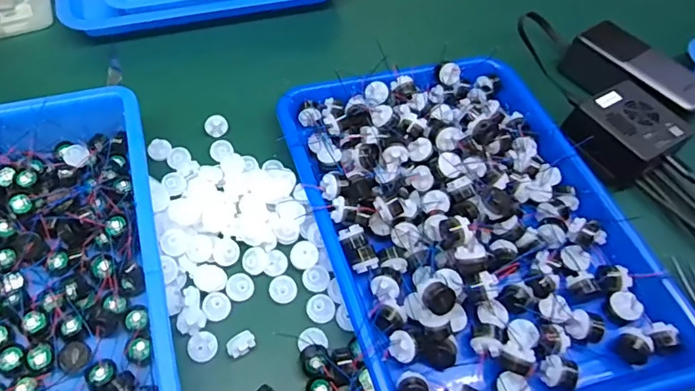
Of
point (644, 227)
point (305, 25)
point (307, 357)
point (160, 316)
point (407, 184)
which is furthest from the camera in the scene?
point (305, 25)

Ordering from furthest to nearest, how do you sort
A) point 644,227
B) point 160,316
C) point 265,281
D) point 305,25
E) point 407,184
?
point 305,25
point 644,227
point 407,184
point 265,281
point 160,316

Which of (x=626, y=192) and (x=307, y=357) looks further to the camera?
(x=626, y=192)

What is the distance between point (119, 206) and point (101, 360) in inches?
4.73

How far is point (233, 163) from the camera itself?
0.461 m

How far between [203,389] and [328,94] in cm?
28.2

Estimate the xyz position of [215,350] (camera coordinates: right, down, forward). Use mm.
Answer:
(-97, 112, 380)

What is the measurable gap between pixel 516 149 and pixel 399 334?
8.86 inches

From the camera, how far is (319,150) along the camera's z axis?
0.471 metres

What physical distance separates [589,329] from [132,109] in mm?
395

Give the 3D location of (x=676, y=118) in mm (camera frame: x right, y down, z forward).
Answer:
(296, -73, 522)

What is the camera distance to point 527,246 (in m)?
0.453

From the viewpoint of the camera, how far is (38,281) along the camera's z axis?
0.377m

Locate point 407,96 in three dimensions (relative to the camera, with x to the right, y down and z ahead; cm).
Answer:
(5.4, -9.6, 50.8)

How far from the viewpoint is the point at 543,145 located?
51.8cm

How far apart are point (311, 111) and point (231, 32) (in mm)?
182

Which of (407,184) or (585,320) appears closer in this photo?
(585,320)

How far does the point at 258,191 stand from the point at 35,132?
19.7cm

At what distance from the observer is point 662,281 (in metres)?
0.445

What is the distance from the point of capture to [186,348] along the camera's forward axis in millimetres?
377

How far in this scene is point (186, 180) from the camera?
0.446 meters

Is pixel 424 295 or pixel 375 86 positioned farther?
pixel 375 86

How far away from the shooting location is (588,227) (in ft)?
1.494
